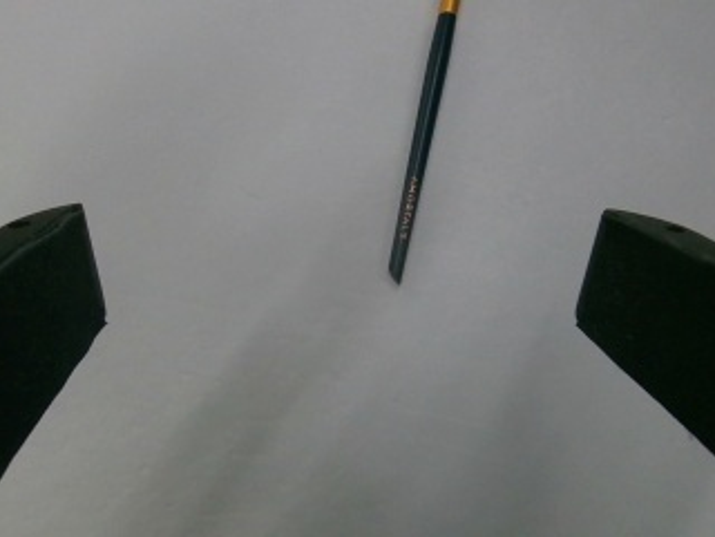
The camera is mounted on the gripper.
- point column 110, row 95 observed depth: 184 millimetres.
- the brush handle near column 421, row 157 depth (from camera): 184 millimetres.
- distance from camera to point column 456, row 511: 156 millimetres.
- lens-to-point column 577, row 260 distance: 180 millimetres.
- sensor-to-point column 658, row 450 distance: 166 millimetres.
- point column 544, row 361 depth (from camera): 170 millimetres.
